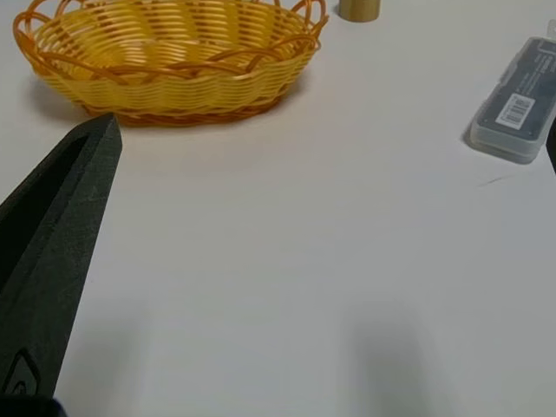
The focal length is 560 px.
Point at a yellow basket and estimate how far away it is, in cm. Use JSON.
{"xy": [196, 45], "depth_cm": 37.0}
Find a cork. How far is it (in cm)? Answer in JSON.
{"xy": [358, 9], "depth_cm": 42.7}
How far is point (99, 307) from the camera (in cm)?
23.1
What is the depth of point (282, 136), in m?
0.320
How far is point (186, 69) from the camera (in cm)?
31.4
